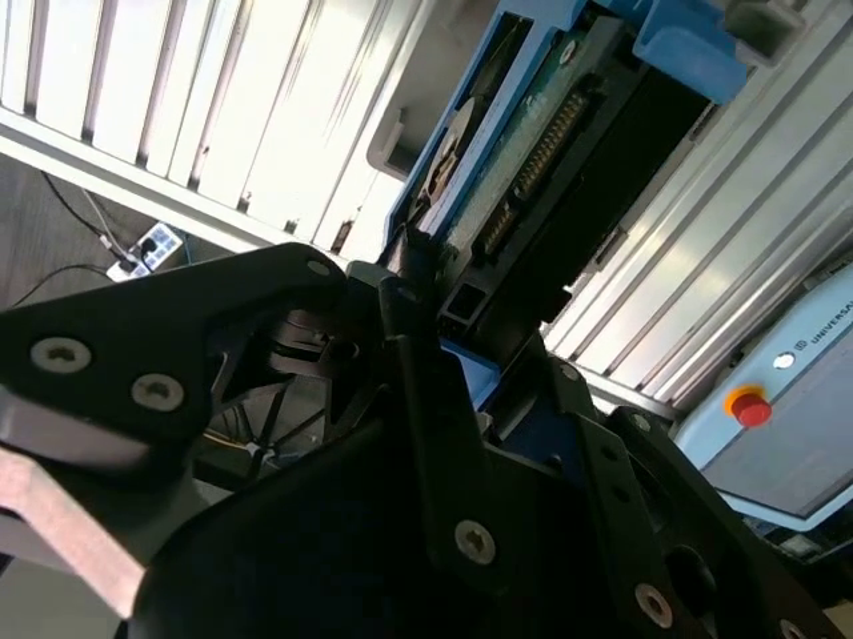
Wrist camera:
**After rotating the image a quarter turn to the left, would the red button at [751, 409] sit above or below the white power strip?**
above

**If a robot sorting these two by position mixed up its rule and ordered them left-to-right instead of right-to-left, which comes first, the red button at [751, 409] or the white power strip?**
the white power strip

